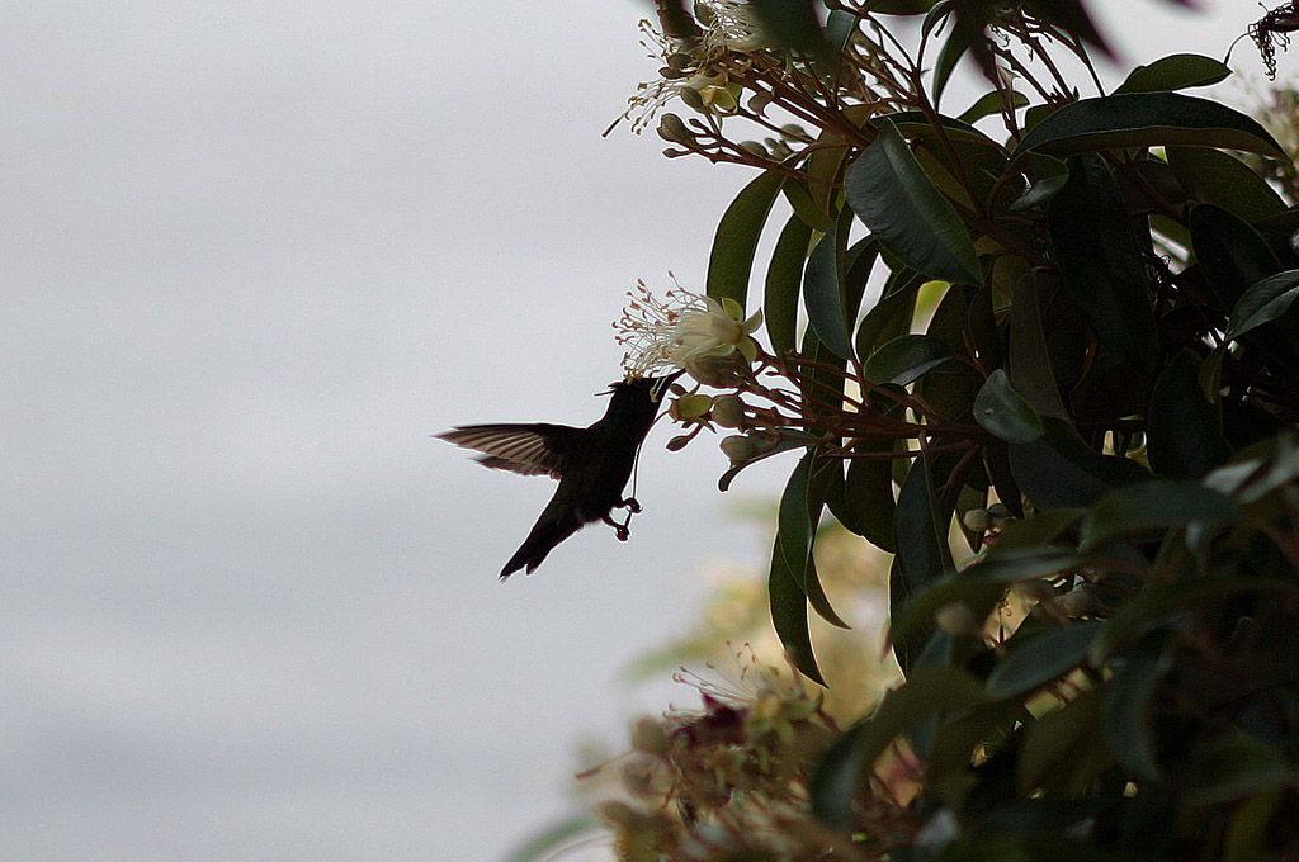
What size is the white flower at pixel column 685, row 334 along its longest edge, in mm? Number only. 43
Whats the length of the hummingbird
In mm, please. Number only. 95
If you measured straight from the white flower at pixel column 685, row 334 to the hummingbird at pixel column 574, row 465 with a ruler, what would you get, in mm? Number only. 97
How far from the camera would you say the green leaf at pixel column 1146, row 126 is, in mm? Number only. 562
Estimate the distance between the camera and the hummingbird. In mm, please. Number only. 677
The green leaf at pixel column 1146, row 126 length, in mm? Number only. 72
